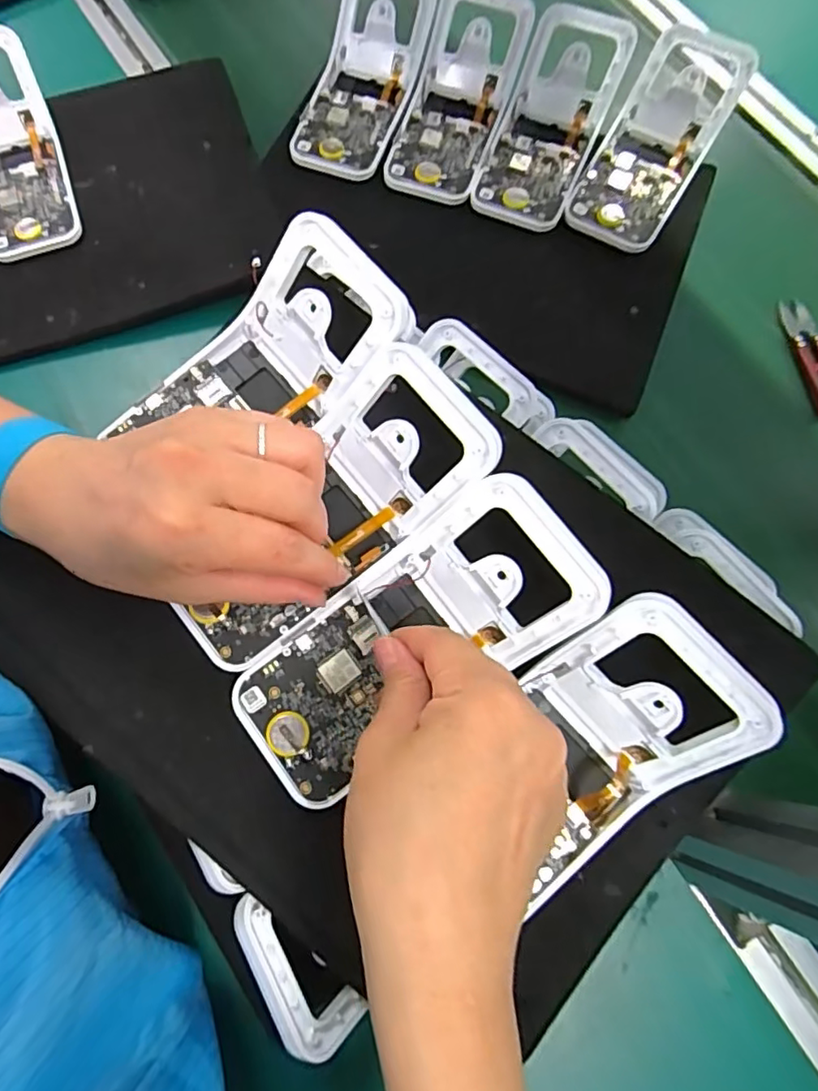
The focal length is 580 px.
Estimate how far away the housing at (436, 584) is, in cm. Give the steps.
Edge pixels: (257, 749), (568, 528)
Actual size ≈ 18.1 cm
Size in the image = √((568 - 257)² + (749 - 528)²) = 382 px
Depth = focal length × actual size / size in the image = 580 × 18.1 / 382 = 27.5 cm
